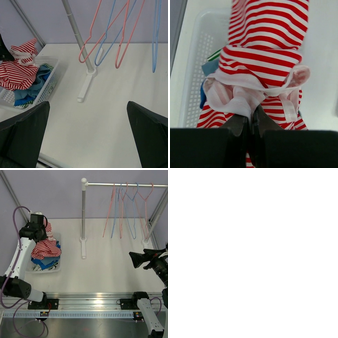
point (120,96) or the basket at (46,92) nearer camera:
point (120,96)
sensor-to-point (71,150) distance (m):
0.533
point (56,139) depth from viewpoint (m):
0.584
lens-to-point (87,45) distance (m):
0.924
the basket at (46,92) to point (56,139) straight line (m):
0.240
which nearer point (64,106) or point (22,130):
point (22,130)
